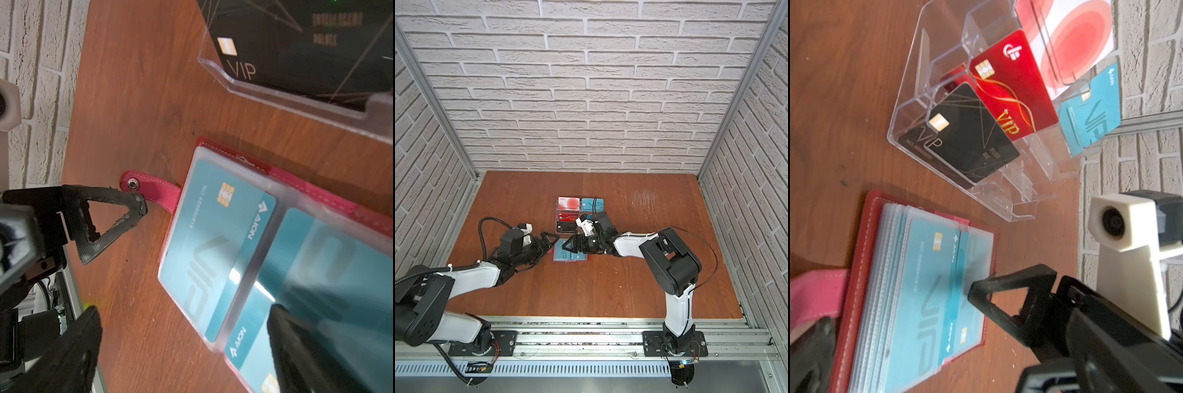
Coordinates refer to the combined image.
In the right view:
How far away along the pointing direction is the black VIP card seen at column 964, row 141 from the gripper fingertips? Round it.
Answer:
~10cm.
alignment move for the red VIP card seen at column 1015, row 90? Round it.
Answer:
4cm right, then 7cm up.
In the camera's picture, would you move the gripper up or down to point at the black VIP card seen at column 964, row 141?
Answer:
Up.
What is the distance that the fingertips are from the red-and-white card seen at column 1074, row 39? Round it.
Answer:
~18cm.
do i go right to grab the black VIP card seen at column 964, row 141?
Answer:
Yes.
